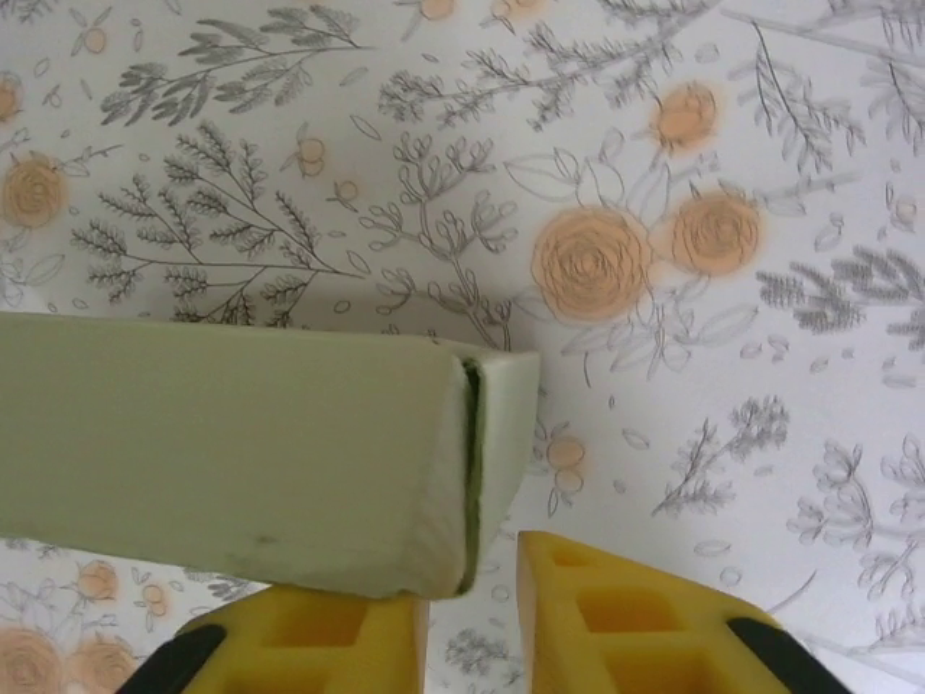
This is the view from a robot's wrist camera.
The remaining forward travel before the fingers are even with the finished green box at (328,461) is 0.009 m.
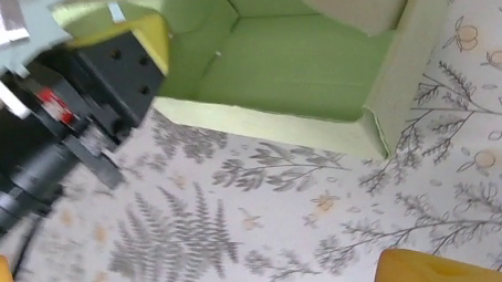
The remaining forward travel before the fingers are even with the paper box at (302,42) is 0.208 m.
